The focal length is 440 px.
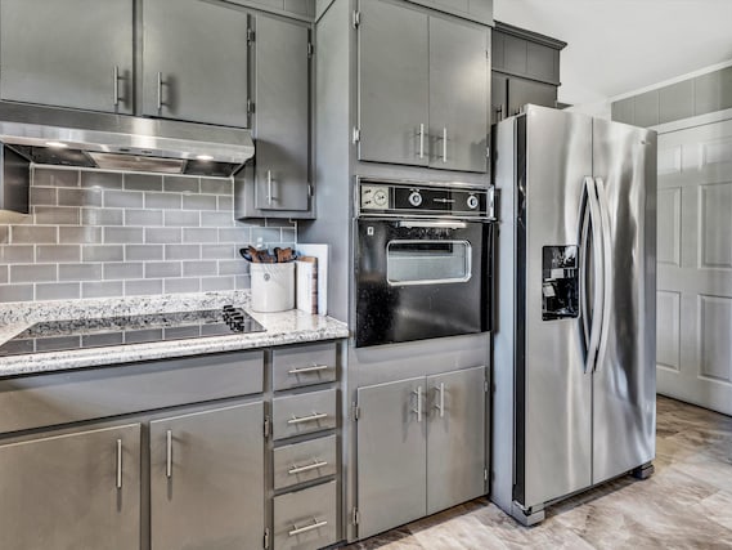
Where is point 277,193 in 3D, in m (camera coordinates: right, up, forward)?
(-0.42, 0.38, 2.07)

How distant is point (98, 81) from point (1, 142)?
16.2 inches

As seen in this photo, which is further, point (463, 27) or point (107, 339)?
point (463, 27)

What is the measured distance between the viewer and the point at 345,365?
5.93 feet

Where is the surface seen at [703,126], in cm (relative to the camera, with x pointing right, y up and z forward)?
(261, 115, 336)

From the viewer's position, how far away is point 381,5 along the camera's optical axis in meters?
1.86

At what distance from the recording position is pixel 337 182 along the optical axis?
1909 millimetres

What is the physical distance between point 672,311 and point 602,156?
2.22 metres

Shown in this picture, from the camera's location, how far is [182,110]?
1.86 meters

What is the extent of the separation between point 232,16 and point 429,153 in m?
1.06

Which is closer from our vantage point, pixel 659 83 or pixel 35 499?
pixel 35 499

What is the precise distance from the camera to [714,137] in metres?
3.29

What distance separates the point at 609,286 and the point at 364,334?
126cm

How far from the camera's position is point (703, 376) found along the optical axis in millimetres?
3450

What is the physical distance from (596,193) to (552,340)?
2.42 feet

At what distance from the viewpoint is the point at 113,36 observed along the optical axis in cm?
174

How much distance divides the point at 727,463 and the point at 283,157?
3.09 m

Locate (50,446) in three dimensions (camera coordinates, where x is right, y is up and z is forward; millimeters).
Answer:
(-986, -536, 1367)

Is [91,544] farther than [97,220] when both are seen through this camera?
No

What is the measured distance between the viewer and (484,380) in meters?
2.13

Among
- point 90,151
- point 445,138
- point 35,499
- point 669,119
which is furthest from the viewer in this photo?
point 669,119

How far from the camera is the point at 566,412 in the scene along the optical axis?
2093 millimetres

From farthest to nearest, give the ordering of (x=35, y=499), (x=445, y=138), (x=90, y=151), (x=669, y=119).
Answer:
(x=669, y=119) > (x=445, y=138) > (x=90, y=151) > (x=35, y=499)
